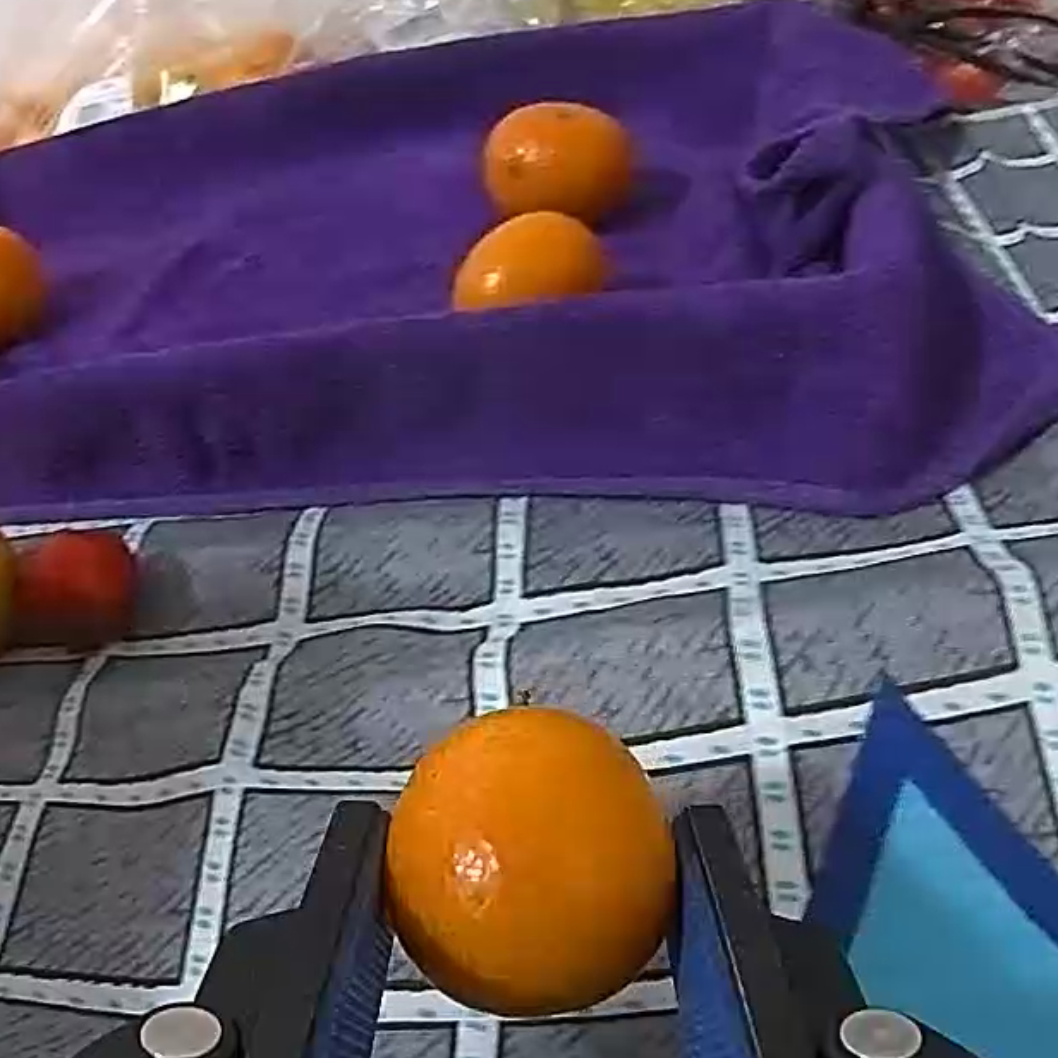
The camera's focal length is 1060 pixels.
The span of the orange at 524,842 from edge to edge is 3.0 cm.
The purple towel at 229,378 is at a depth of 20.7 cm.
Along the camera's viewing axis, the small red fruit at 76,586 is 19.5 cm out.
